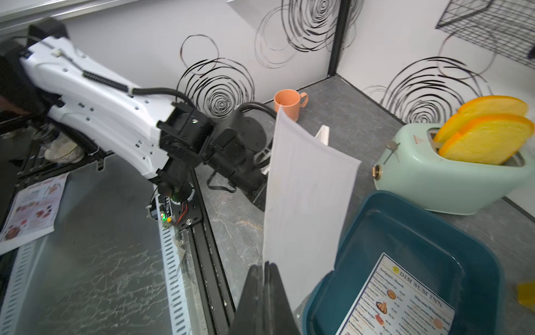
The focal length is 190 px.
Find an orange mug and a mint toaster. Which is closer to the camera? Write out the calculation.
Orange mug: pixel (287, 99), depth ≈ 67.0 cm
Mint toaster: pixel (450, 186), depth ≈ 38.6 cm
Comparison: 38.6 < 67.0
Answer: mint toaster
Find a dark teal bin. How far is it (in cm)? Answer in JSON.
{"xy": [443, 256], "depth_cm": 41.4}
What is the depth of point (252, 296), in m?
0.071
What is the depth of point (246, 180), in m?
0.356
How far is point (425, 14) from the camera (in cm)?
53.0
